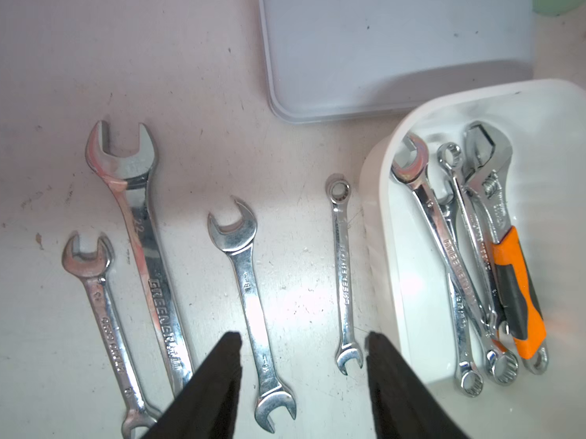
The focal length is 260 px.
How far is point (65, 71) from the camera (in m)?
0.176
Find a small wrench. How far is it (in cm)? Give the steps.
Location: (337, 186)
Edge pixels: (338, 174), (349, 359)
Apparent size = √((349 − 338)² + (359 − 174)²) = 185 px
True size ≈ 14.1 cm
Depth = focal length × true size / apparent size = 260 × 14.1 / 185 = 19.8 cm
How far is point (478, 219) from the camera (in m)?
0.220
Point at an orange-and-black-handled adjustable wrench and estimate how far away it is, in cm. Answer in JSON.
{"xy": [486, 143], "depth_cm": 21.8}
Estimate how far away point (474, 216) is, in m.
0.220
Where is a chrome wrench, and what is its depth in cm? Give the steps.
Location: (502, 366)
Edge pixels: (411, 163), (504, 385)
Apparent size = √((504 − 411)² + (385 − 163)²) = 241 px
True size ≈ 20.7 cm
Depth = focal length × true size / apparent size = 260 × 20.7 / 241 = 22.3 cm
